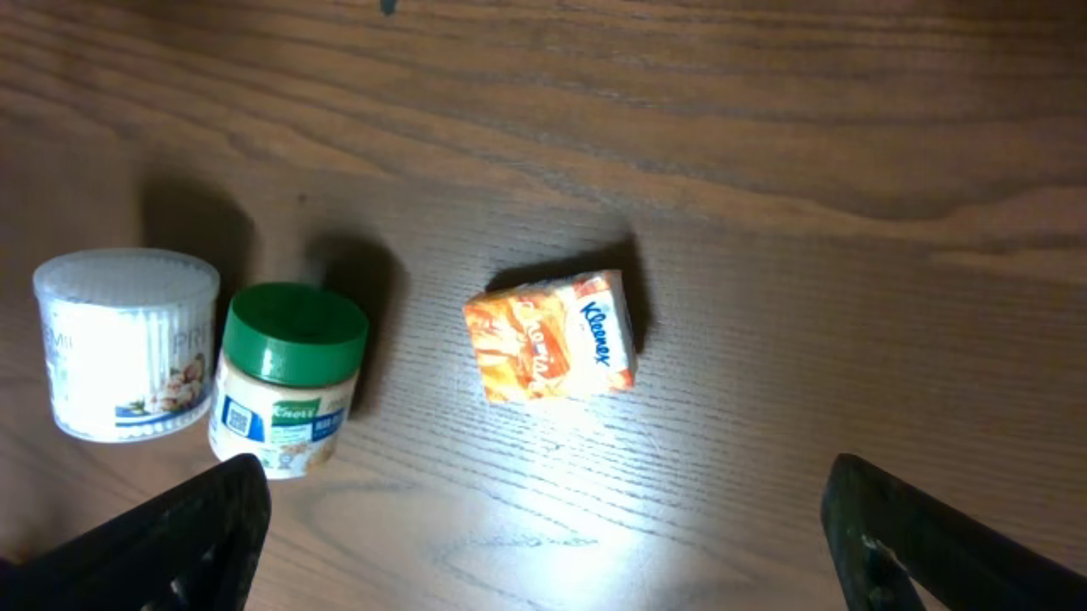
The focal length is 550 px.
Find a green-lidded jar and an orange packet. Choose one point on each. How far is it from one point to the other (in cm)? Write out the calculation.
Green-lidded jar: pixel (296, 325), depth ≈ 26.2 cm
Orange packet: pixel (549, 328), depth ≈ 24.6 cm
Gap across the image ≈ 12.0 cm
Depth gap = 26.2 - 24.6 = 1.6 cm
Straight-line distance = sqrt(gap across the image^2 + depth gap^2) = sqrt(12.0^2 + 1.6^2) = 12.1 cm
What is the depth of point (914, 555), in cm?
7.1
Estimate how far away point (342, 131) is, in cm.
28.1
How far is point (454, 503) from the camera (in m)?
0.324
